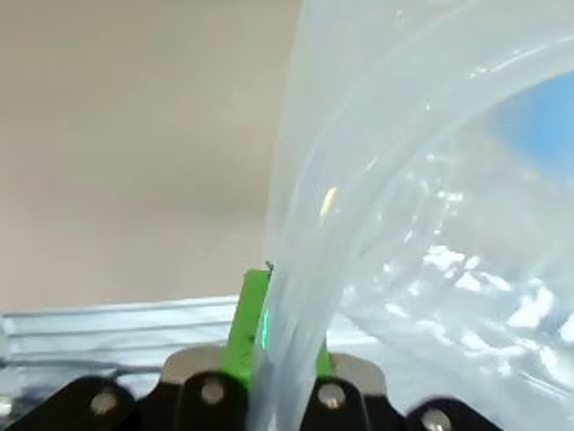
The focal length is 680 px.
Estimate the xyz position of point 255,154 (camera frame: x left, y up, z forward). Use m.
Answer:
(0.016, 0.032, 0.353)

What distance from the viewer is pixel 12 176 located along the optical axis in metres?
0.33

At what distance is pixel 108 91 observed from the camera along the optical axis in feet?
1.01

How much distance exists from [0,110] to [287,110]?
137mm

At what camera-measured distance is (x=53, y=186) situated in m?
0.34

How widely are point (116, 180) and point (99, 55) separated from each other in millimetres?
73

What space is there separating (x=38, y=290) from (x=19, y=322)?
0.790 feet

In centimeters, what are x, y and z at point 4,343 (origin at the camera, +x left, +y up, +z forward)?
(26.5, -12.5, 60.5)

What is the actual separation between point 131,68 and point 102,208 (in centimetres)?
8.6

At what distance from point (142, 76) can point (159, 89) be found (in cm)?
1.1

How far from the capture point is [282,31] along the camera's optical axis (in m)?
0.31

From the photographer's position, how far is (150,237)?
1.230 feet

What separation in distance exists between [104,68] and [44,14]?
0.04 m

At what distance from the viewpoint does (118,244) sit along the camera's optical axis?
374 mm

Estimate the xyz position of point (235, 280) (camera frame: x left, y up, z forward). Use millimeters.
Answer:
(31, -40, 415)

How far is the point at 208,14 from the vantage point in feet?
0.96

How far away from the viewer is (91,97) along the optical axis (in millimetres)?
308

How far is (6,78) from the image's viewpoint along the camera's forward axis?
11.43 inches
